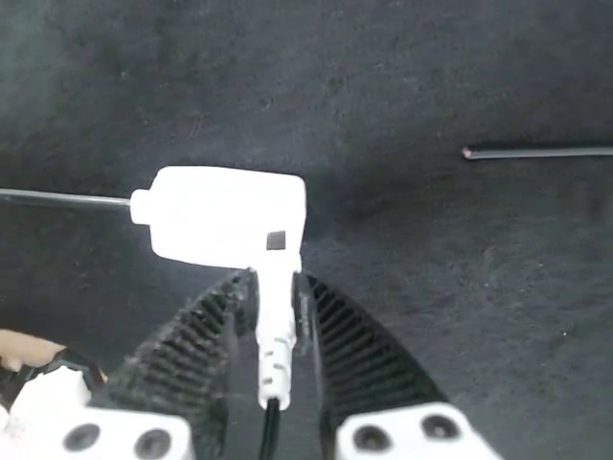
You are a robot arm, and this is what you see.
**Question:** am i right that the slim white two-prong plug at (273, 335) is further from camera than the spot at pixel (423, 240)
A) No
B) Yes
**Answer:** A) No

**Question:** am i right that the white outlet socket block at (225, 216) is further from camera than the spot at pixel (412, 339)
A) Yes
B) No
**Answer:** B) No

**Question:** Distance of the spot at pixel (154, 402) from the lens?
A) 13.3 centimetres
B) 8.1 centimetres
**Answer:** B) 8.1 centimetres

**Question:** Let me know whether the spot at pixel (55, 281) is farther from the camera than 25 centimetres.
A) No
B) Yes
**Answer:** A) No

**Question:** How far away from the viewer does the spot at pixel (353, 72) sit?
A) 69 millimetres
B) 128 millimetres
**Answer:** B) 128 millimetres

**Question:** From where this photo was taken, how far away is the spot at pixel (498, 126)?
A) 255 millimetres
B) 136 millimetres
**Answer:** B) 136 millimetres

